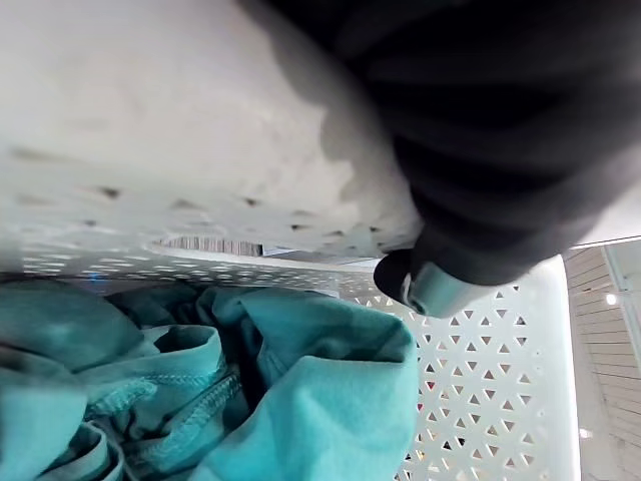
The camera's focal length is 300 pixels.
The spot at pixel (33, 362) sits 9.4 cm from the camera.
The camera sees the spot at pixel (398, 419) at a depth of 12.9 cm.
The distance from the camera to the spot at pixel (151, 16) is 3.5 cm.
